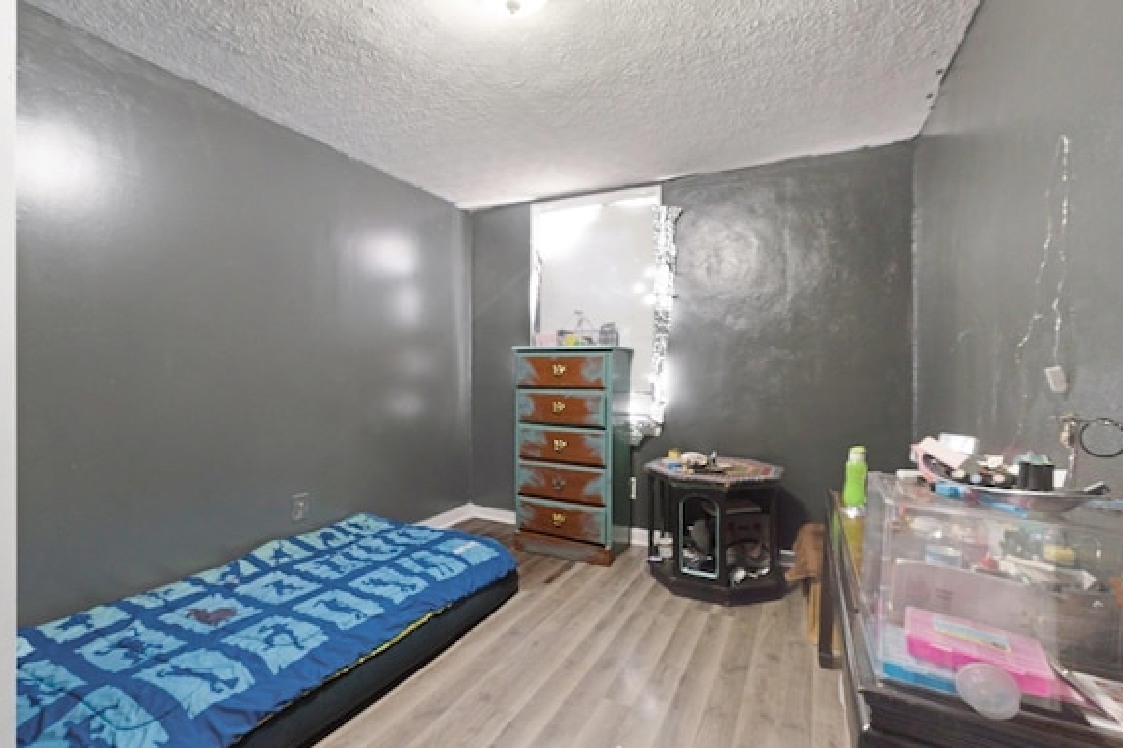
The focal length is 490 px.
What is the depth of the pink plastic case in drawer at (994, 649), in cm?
62.1
